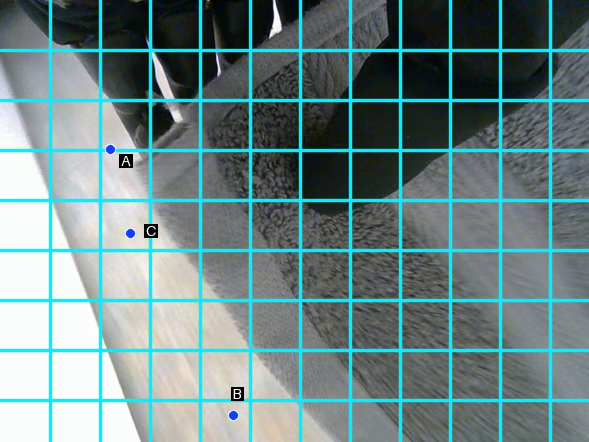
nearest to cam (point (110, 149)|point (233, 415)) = point (233, 415)
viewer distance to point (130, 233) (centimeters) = 68.9
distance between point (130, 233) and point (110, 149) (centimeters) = 22.4
